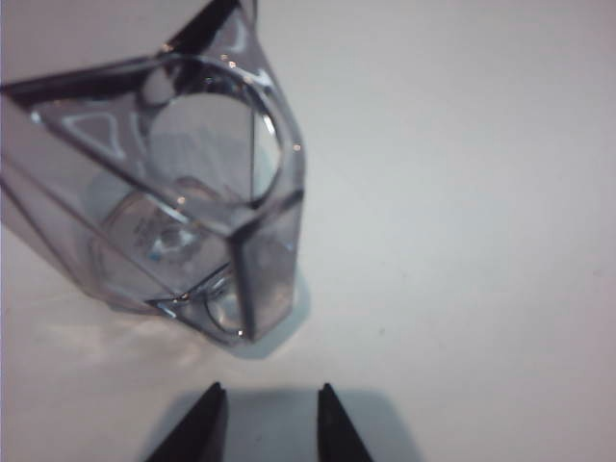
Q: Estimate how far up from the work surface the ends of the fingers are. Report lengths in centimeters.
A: I'd estimate 4.7 cm.
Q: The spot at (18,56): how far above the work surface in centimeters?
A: It's 0.0 cm up.
